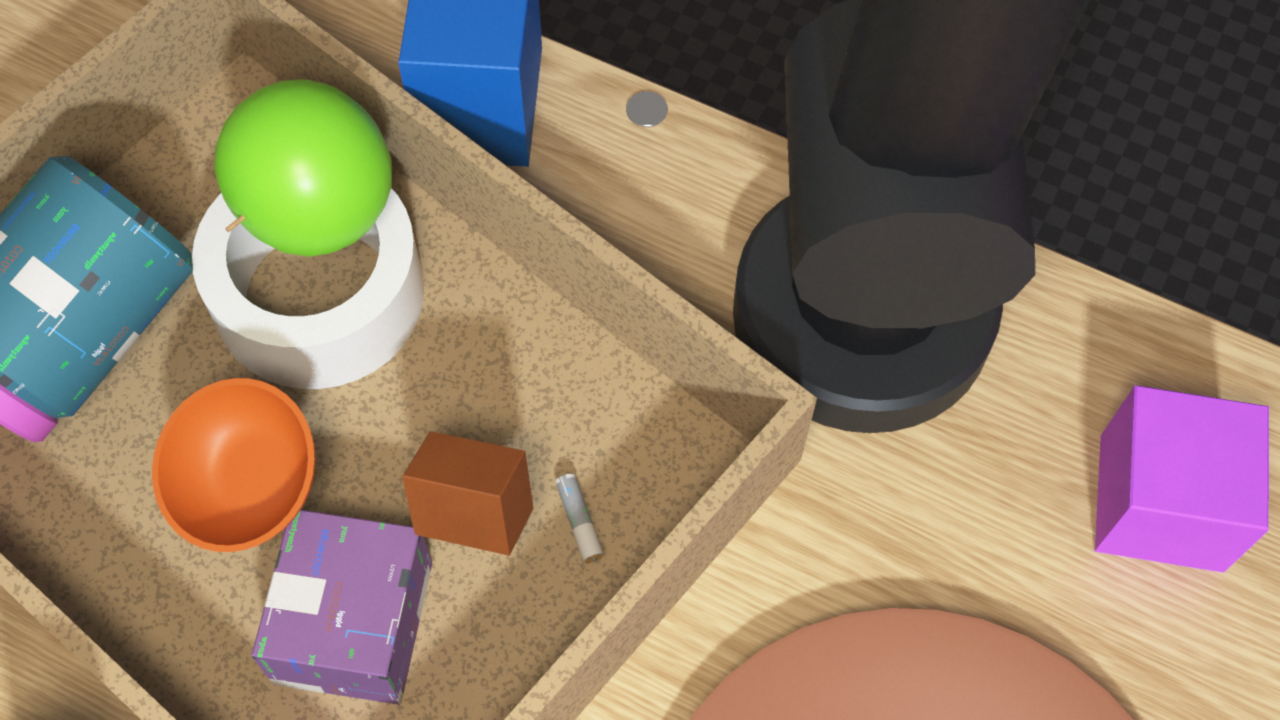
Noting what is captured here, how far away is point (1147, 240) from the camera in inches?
74.31

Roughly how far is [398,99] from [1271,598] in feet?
1.616

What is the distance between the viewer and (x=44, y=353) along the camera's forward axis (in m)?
0.737

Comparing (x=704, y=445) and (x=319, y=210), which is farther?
(x=704, y=445)

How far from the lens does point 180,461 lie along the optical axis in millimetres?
739

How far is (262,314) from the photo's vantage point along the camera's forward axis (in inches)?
30.71

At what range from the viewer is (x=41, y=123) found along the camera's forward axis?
2.651ft

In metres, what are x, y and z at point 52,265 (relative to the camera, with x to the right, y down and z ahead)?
(-0.269, -0.043, 0.735)

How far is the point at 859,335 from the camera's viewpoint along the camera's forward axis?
0.774m

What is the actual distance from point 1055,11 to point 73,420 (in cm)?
51.9

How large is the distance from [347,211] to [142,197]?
17.8 centimetres

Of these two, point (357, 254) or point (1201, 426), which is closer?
point (1201, 426)

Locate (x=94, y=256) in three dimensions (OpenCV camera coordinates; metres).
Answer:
(-0.251, -0.048, 0.740)

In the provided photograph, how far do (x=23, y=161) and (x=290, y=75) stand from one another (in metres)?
0.148

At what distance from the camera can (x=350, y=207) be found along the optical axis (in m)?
0.746

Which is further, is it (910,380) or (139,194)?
(139,194)

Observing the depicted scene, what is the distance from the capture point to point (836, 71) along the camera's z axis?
68.2cm
